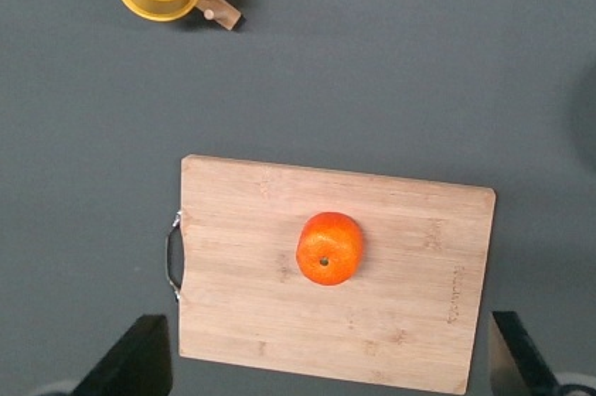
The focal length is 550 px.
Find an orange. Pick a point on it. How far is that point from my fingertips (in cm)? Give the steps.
Where the fingertips would meet: pixel (332, 348), depth ≈ 16.4 cm
Orange: pixel (330, 246), depth ≈ 52.9 cm
Ahead = object depth − fingertip depth = 52.9 − 16.4 = 36.5 cm
Right of the fingertips ≈ -2.4 cm
Down from the fingertips ≈ 3.9 cm
Total distance = √(ahead² + right² + down²) = √(36.5² + (-2.4)² + 3.9²) = 36.8 cm
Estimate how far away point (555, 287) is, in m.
0.59
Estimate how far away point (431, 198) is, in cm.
56.8
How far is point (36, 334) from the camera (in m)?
0.65
